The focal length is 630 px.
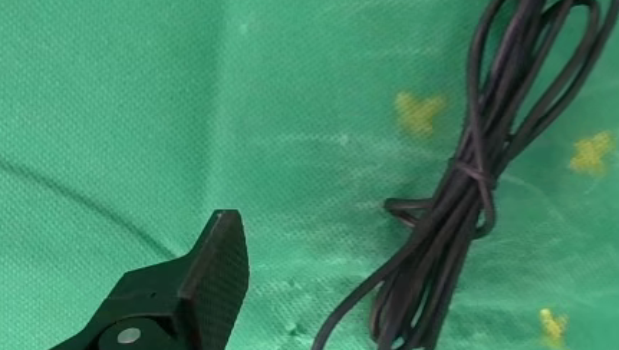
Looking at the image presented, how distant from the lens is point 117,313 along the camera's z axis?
0.369 ft

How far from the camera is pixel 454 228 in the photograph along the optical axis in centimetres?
17.2

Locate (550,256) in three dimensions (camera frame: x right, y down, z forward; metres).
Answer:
(0.077, 0.026, 0.190)

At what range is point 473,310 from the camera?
194 millimetres

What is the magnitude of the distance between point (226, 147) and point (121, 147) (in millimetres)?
28

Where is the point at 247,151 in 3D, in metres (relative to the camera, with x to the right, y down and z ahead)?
(-0.017, -0.007, 0.184)

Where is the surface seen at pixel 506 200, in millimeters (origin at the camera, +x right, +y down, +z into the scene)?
(61, 8, 187)

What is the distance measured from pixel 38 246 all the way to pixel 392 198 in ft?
0.334

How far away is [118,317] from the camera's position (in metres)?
0.111

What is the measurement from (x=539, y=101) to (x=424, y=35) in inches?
1.50

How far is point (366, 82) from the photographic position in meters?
0.180

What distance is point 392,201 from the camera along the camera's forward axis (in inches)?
7.28

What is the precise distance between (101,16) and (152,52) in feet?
0.051

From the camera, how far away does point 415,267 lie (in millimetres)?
178

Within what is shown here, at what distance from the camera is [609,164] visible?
0.184 metres

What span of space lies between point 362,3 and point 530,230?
0.086 meters

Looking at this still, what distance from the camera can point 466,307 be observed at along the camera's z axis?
0.194 metres

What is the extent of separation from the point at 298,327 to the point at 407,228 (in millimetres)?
46
